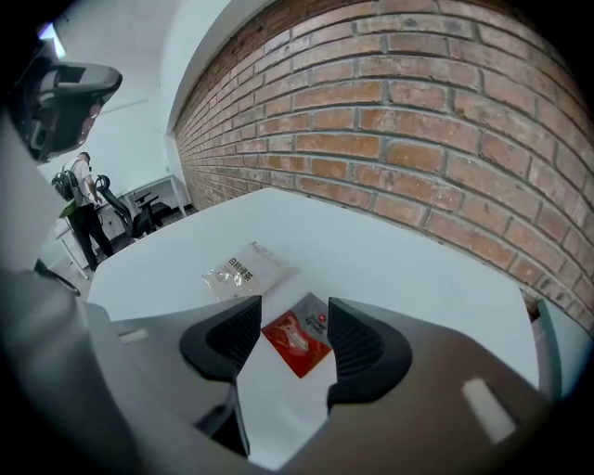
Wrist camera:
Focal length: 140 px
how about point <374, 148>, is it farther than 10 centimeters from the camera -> yep
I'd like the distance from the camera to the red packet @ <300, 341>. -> 11.6 centimeters
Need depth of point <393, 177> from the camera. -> 23.7 centimeters
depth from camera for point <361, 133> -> 23.9 centimeters
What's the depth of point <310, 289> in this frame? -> 16.4 centimeters
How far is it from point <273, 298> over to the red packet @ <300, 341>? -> 5.8 centimeters
